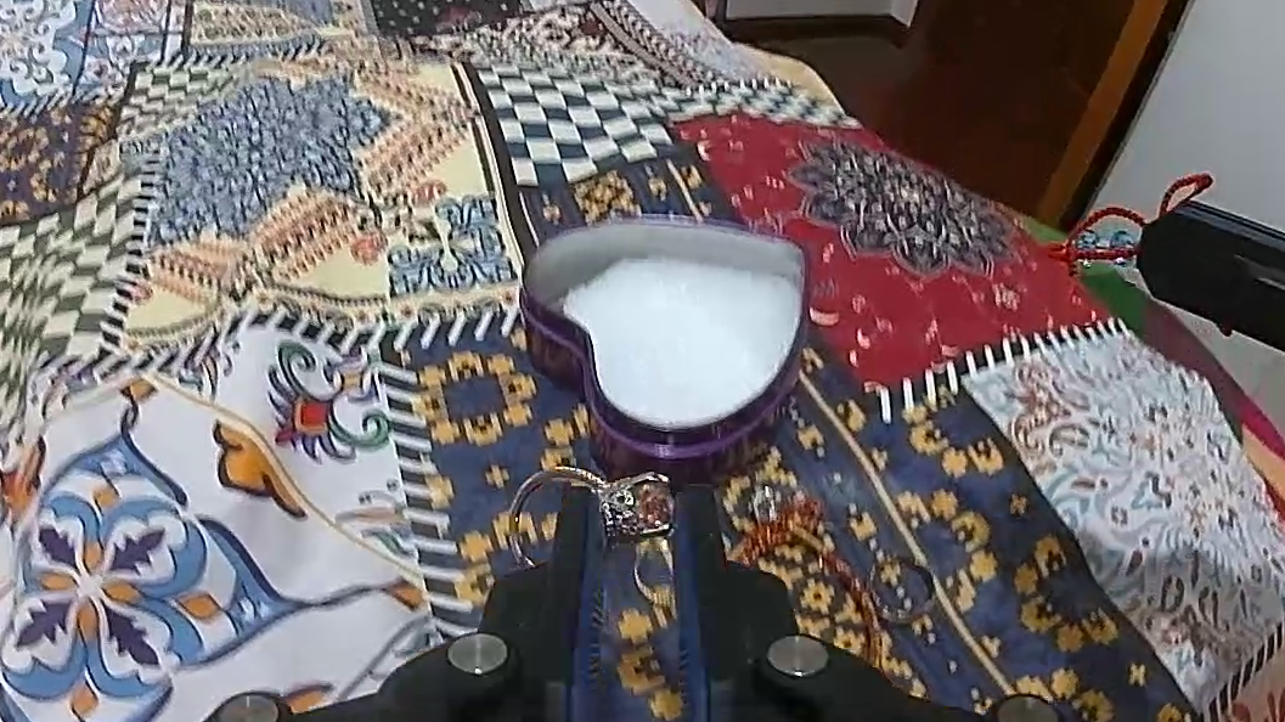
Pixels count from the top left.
<question>Determine the distance from the patchwork bedspread at pixel (190, 409) to the purple heart-shaped box at pixel (703, 452). Answer in meters.</question>
<answer>around 0.163 m</answer>
<question>Before I do anything, I need to know how wide the purple heart-shaped box at pixel (703, 452) is. Answer in meters.</question>
<answer>around 0.090 m</answer>
<question>What is the distance between the camera and the patchwork bedspread at pixel (190, 409) in meters?</question>
<answer>around 0.208 m</answer>
